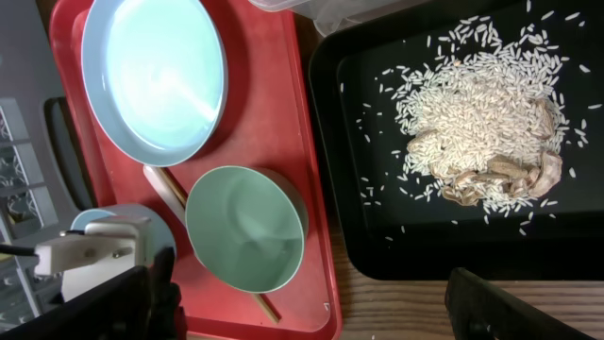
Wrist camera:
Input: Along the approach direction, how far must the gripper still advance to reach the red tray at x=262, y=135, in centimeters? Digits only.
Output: 20.6
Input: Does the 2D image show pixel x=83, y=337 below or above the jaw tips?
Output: Below
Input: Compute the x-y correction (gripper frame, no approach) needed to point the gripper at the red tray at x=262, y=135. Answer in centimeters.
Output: 3.6 left / 2.0 down
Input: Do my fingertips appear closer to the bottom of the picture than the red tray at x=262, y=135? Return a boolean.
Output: True
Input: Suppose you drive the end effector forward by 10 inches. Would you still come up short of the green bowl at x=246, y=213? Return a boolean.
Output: False
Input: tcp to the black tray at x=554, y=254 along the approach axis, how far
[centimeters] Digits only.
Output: 9.9
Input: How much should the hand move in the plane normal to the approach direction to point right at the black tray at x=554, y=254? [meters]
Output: 0.180 right / 0.072 down
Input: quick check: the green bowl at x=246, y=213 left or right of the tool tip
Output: left
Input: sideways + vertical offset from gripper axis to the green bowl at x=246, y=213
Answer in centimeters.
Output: 5.5 left / 10.1 down
